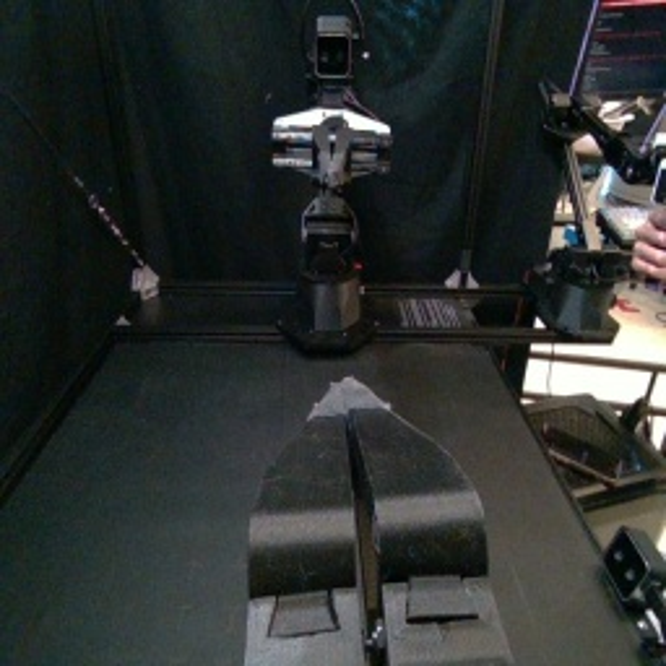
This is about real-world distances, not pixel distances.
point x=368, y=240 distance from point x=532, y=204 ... 0.398 meters.
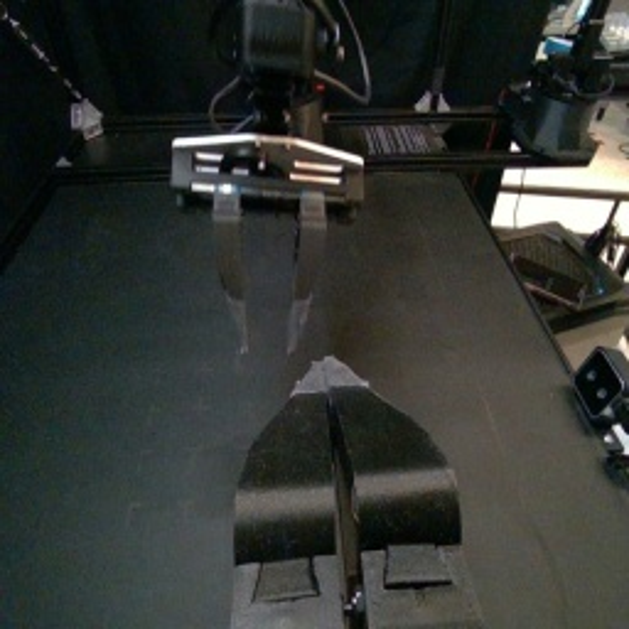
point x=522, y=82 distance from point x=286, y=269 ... 0.717 meters.
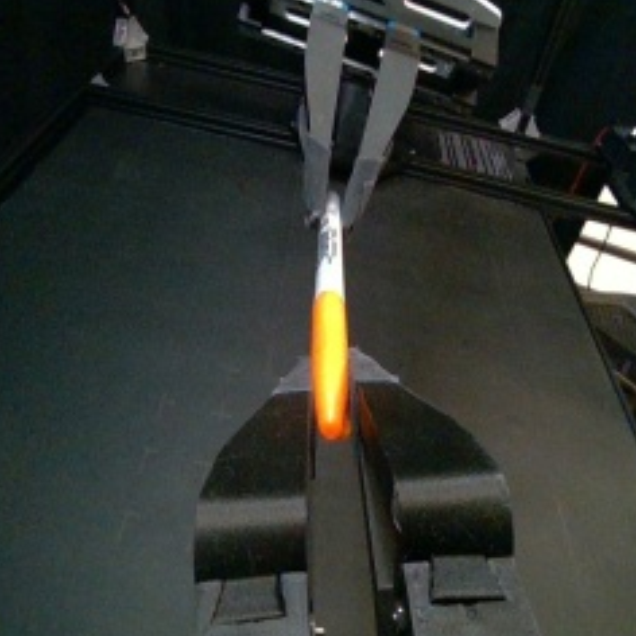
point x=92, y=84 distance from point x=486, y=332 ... 0.668 meters.
